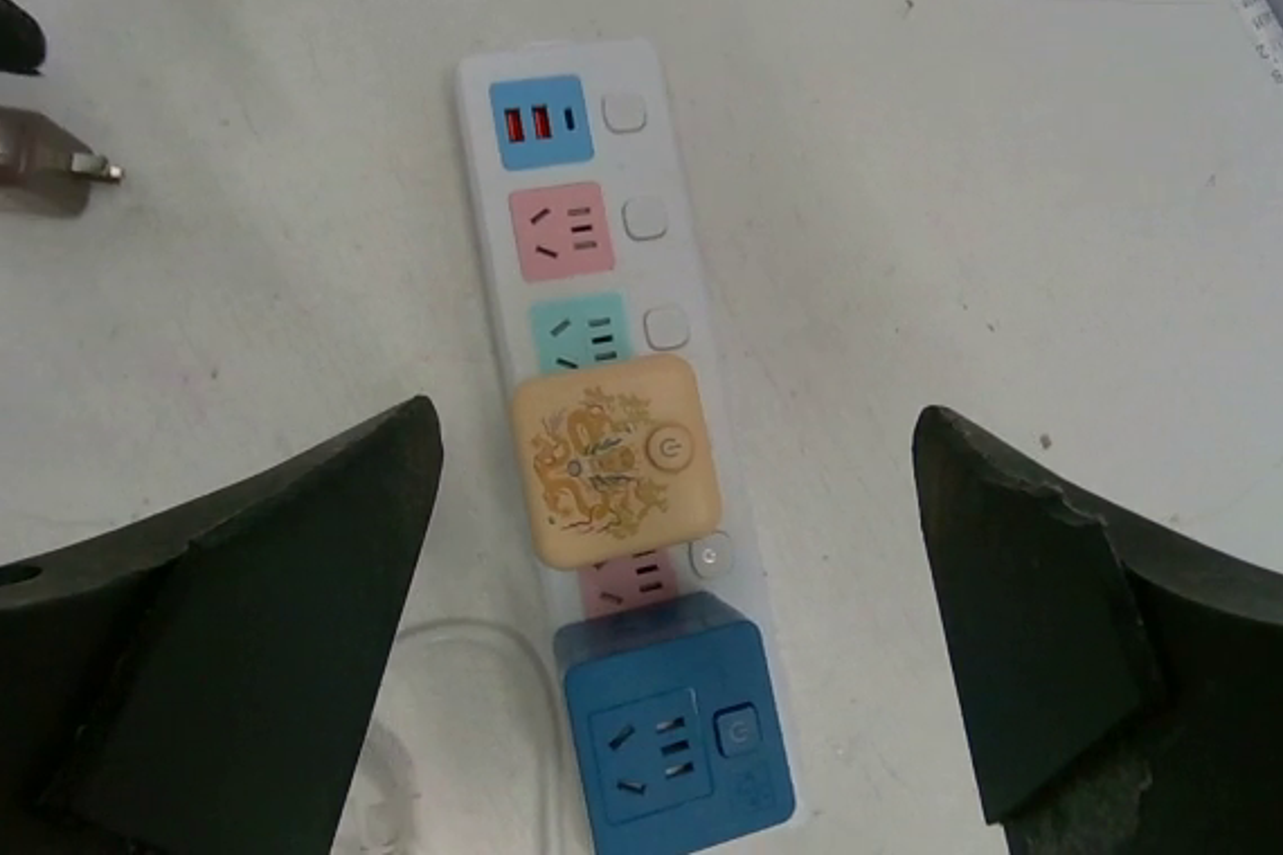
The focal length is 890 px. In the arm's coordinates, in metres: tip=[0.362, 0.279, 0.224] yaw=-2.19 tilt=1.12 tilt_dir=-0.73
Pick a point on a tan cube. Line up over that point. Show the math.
Tan cube: pixel (613, 448)
Going straight down, the gripper lands at: (606, 466)
Offset right in the picture ≈ 0.002 m
Offset up in the picture ≈ 0.005 m
Picture right, in the arm's axes = (cos(yaw), sin(yaw)) = (cos(-2.19), sin(-2.19)) = (-0.580, -0.814)
Picture up, in the arm's axes = (-sin(yaw), cos(yaw)) = (0.814, -0.580)
Move = offset right × picture right + offset up × picture up = 0.002 × (-0.580, -0.814) + 0.005 × (0.814, -0.580) = (0.003, -0.005) m
Goal = tip + move = (0.362, 0.279) + (0.003, -0.005) = (0.365, 0.274) m
Distance to move = √(0.003² + (-0.005)²) = 0.006 m
Already lined up (within 0.02 m)? 0.006 < 0.02, so yes
